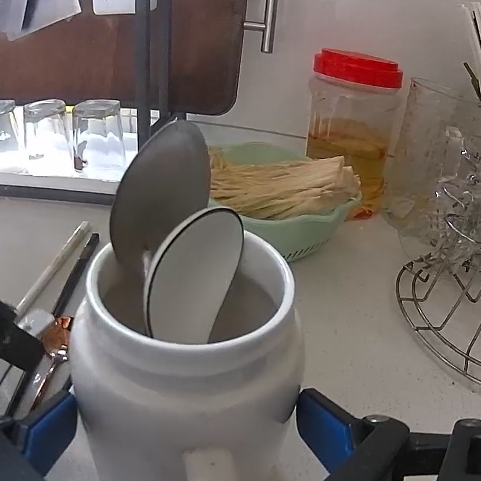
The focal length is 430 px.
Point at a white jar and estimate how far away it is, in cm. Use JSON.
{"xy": [154, 401], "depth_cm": 10.6}
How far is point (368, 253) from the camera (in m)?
0.378
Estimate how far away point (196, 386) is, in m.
0.104
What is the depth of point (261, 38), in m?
0.386
